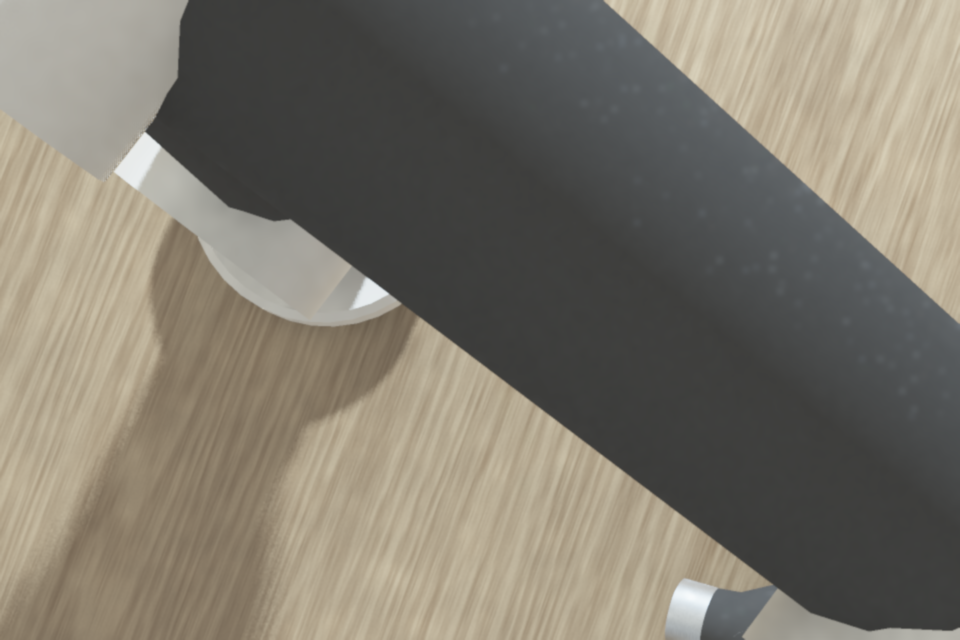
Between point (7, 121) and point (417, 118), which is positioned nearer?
point (417, 118)

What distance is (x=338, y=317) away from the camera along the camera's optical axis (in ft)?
2.45

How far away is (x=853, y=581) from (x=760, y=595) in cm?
36.2

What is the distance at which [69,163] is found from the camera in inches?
30.90

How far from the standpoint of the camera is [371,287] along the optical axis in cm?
74.5

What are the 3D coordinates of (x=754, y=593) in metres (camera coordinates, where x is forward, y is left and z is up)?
(0.707, -0.118, -0.118)

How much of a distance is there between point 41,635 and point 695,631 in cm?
30.5

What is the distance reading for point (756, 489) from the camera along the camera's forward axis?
1.094 ft

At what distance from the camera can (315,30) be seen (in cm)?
27.7

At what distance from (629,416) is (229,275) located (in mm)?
447

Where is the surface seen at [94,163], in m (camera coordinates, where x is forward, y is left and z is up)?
(0.280, 0.066, 0.027)

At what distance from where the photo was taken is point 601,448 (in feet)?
1.13

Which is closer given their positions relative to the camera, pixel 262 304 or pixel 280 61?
pixel 280 61

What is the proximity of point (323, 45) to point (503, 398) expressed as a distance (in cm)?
50.7

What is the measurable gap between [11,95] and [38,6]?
0.01 meters

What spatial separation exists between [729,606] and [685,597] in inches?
0.78

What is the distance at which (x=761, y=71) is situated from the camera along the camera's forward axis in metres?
0.79

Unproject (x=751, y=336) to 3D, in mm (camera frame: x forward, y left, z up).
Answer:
(316, -52, -3)

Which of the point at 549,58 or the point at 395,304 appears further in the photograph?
the point at 395,304

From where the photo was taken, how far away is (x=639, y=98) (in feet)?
1.00

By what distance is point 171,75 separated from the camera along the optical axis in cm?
28.3
